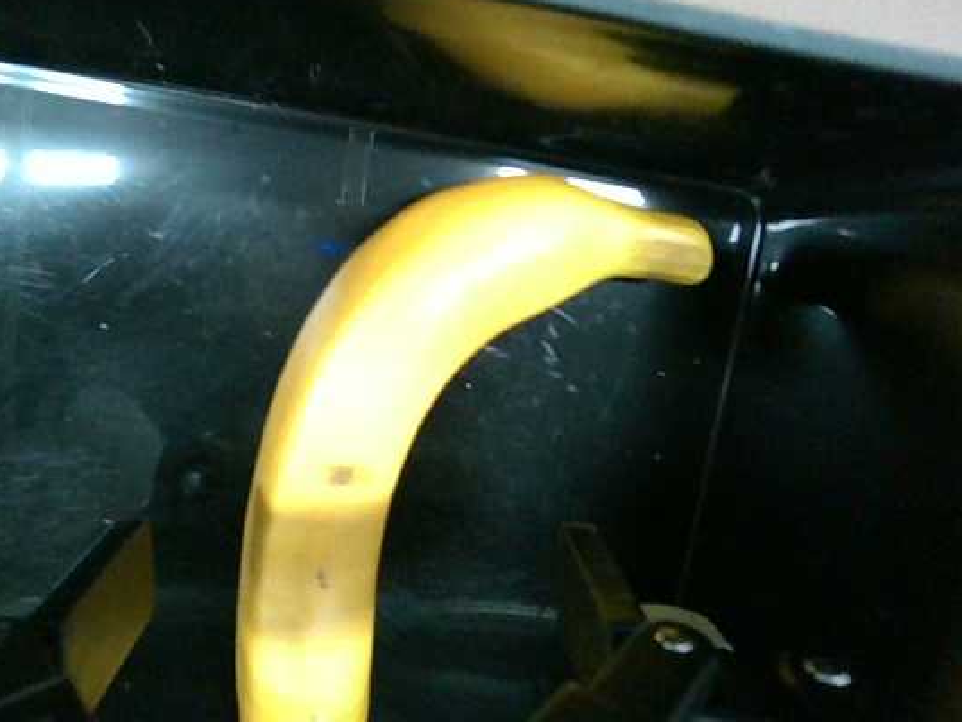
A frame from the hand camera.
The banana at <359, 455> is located 3cm from the end effector's fingertips.
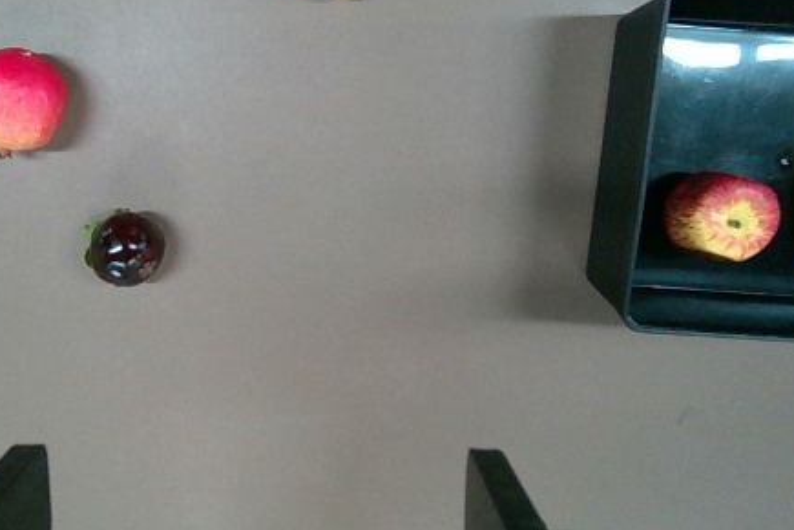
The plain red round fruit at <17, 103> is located 44cm from the end effector's fingertips.
